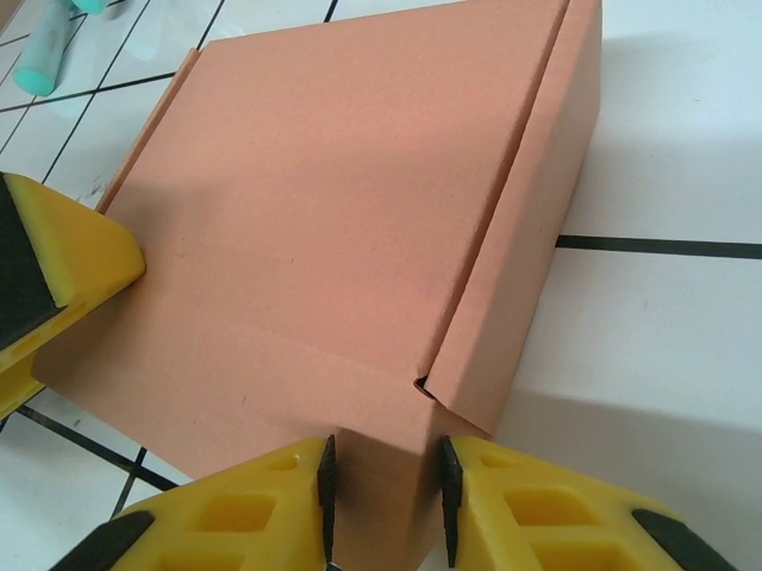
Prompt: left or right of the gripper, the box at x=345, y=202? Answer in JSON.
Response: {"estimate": "left"}

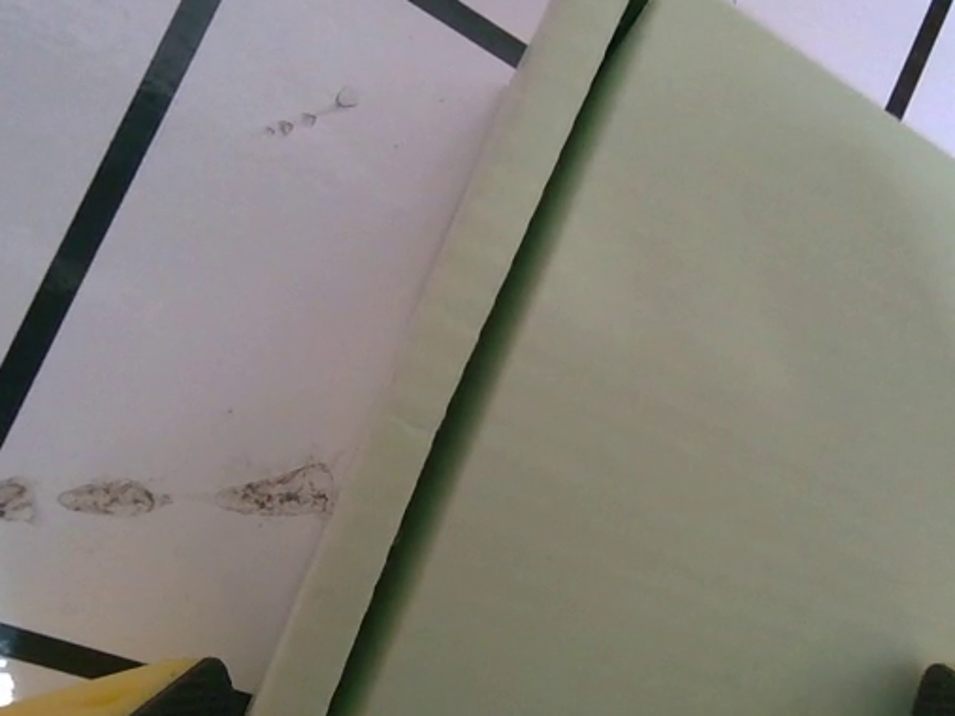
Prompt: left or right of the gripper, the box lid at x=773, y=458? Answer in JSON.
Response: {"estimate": "right"}

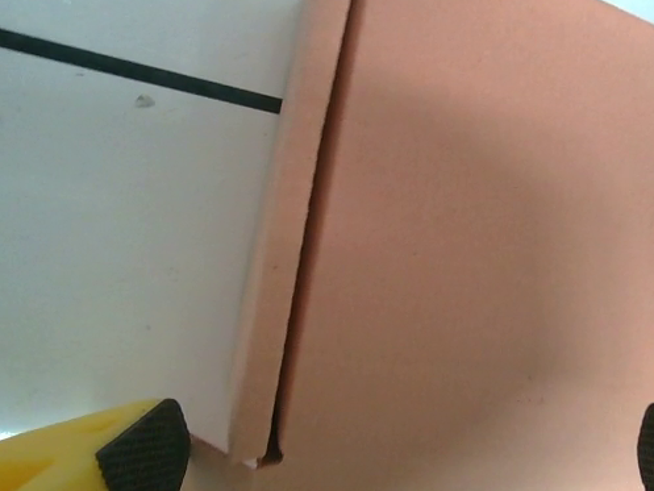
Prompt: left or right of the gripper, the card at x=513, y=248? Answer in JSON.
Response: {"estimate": "right"}

